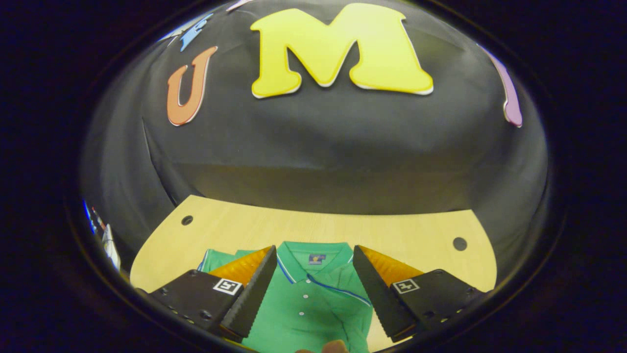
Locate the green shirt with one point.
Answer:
(314, 304)

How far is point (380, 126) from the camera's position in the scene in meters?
0.24

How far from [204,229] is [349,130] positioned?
19.53 inches

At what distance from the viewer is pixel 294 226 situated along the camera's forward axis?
0.40 metres

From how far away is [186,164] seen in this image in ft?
1.35

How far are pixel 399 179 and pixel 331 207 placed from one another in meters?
0.20

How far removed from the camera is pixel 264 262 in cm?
10.9

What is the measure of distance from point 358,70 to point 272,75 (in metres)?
0.16

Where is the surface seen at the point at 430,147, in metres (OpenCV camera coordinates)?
(0.223, -0.074, 0.235)

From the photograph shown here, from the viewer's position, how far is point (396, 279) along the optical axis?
7.3 cm

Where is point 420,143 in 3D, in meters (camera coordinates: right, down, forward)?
(0.196, -0.079, 0.238)

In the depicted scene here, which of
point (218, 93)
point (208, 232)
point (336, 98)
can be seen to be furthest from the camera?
point (208, 232)

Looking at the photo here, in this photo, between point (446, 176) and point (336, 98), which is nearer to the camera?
point (336, 98)

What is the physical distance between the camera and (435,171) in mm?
269

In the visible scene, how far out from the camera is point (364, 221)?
40.6 centimetres

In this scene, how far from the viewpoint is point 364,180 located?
0.33m

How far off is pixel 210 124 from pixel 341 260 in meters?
0.48
